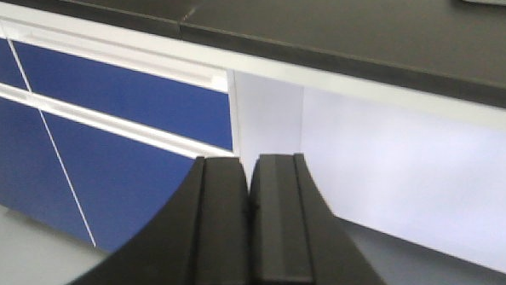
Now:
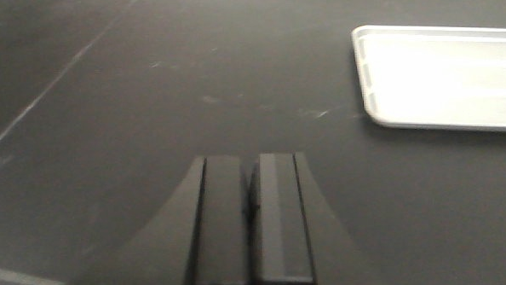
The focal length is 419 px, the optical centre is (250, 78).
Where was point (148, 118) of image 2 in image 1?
out of view
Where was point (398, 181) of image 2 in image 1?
[468, 24]
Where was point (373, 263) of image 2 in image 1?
[447, 52]
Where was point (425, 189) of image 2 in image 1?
[486, 28]
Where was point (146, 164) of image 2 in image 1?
[307, 5]
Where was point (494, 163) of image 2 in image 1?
out of view
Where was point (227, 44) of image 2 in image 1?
out of view
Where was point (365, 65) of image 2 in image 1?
out of view
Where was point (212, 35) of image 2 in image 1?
out of view
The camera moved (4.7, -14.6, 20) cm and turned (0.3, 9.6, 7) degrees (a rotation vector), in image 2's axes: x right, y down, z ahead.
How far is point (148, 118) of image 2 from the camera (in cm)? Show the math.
Match in image 1: out of view, so can't triangulate
Estimated depth: about 33.7 cm
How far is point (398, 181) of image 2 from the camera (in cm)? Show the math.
Match in image 1: (468, 24)
Lens distortion: small
Without the rotation = (468, 24) rotated by (-0.3, -9.6, -7) degrees = (378, 9)
Disparity in y = 9 - 181 = -172 px
Pixels from centre = 9 - 78 = -69 px
Depth = (focal length * move down - pixels from centre * move ahead) / disparity = (419 * (-14.6) - (-69) * 20) / (-172) = (-6117.4 - (-1380)) / (-172) = -4737.4 / (-172) = 27.5 cm
